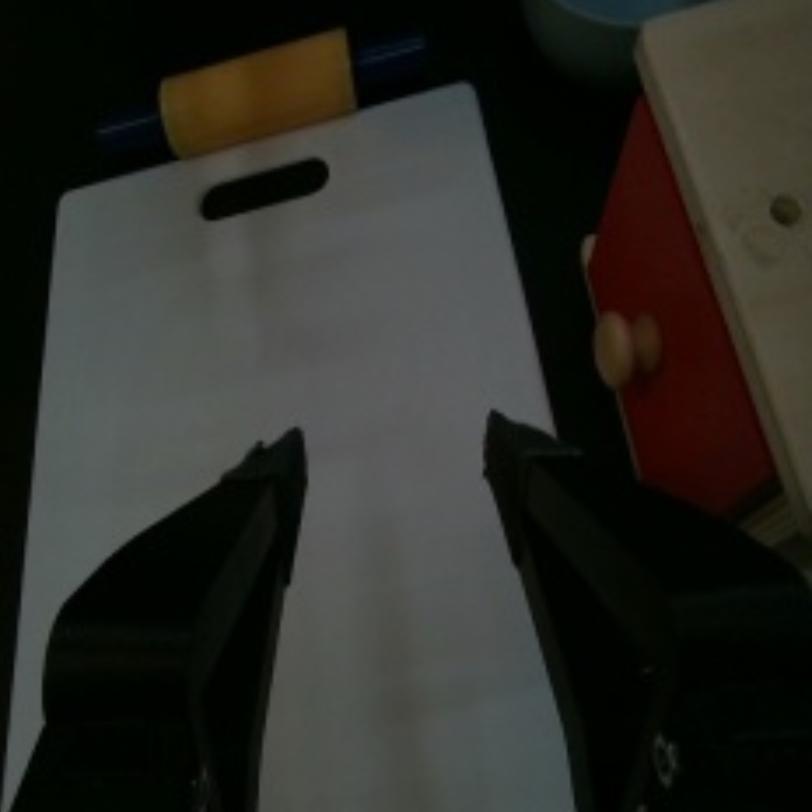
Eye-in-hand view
The longest side of the yellow cylinder located at (302,82) is approximately 106 mm.
The distance from the camera to the yellow cylinder located at (302,82) comes out to 308 mm.
